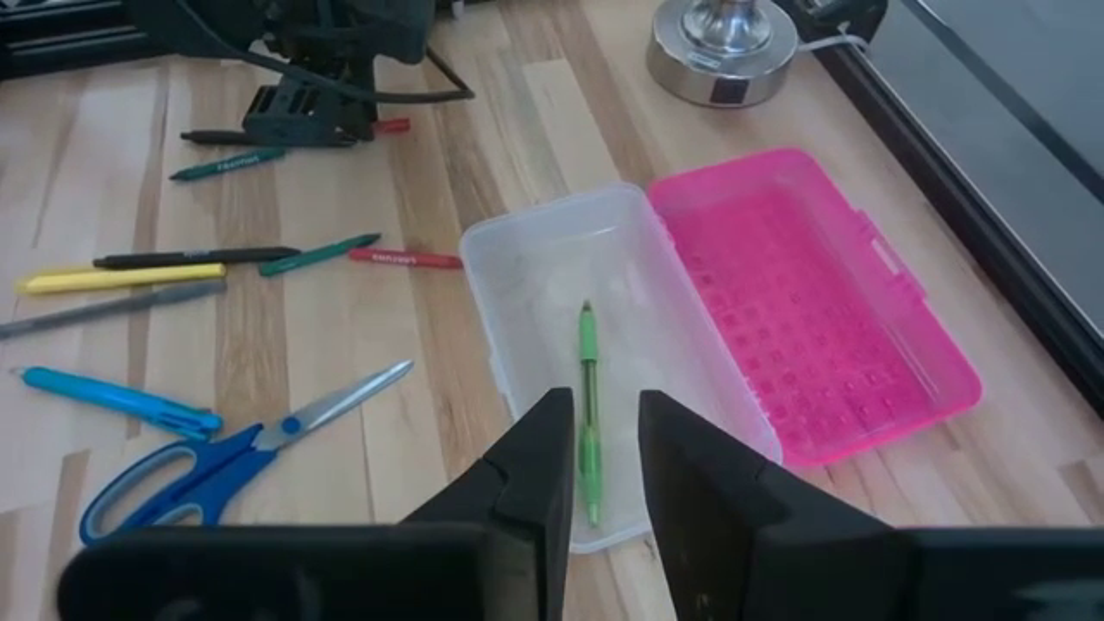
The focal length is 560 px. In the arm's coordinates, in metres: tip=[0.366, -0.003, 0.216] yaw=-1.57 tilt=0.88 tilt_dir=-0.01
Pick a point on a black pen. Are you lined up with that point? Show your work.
Black pen: at (235, 256)
Spot straight below the gripper: (567, 556)
Gap right in the image ≈ -0.237 m
Gap up in the image ≈ 0.196 m
Image right, in the arm's axes = (cos(yaw), sin(yaw)) = (cos(-1.57), sin(-1.57)) = (0.001, -1.000)
Image up, in the arm's axes = (-sin(yaw), cos(yaw)) = (1.000, 0.001)
Move = gap right × image right + gap up × image up = -0.237 × (0.001, -1.000) + 0.196 × (1.000, 0.001) = (0.196, 0.237) m
Goal = tip + move = (0.366, -0.003) + (0.196, 0.237) = (0.562, 0.234) m
Distance to move = √(0.196² + 0.237²) = 0.308 m
Lined up (within 0.02 m)? 0.308 ≥ 0.02, so no
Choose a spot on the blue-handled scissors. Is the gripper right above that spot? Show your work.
Blue-handled scissors: at (232, 457)
Spot straight below the gripper: (567, 556)
Gap right in the image ≈ -0.198 m
Gap up in the image ≈ 0.051 m
Image right, in the arm's axes = (cos(yaw), sin(yaw)) = (cos(-1.57), sin(-1.57)) = (0.001, -1.000)
Image up, in the arm's axes = (-sin(yaw), cos(yaw)) = (1.000, 0.001)
Move = gap right × image right + gap up × image up = -0.198 × (0.001, -1.000) + 0.051 × (1.000, 0.001) = (0.051, 0.198) m
Goal = tip + move = (0.366, -0.003) + (0.051, 0.198) = (0.417, 0.195) m
Distance to move = √(0.051² + 0.198²) = 0.204 m
Lined up (within 0.02 m)? 0.204 ≥ 0.02, so no
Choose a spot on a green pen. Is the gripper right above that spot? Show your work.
Green pen: at (589, 335)
Spot straight below the gripper: (567, 556)
Gap right in the image ≈ 0.014 m
Gap up in the image ≈ 0.132 m
Image right, in the arm's axes = (cos(yaw), sin(yaw)) = (cos(-1.57), sin(-1.57)) = (0.001, -1.000)
Image up, in the arm's axes = (-sin(yaw), cos(yaw)) = (1.000, 0.001)
Move = gap right × image right + gap up × image up = 0.014 × (0.001, -1.000) + 0.132 × (1.000, 0.001) = (0.132, -0.014) m
Goal = tip + move = (0.366, -0.003) + (0.132, -0.014) = (0.498, -0.017) m
Distance to move = √(0.132² + (-0.014)²) = 0.133 m
Lined up (within 0.02 m)? 0.133 ≥ 0.02, so no
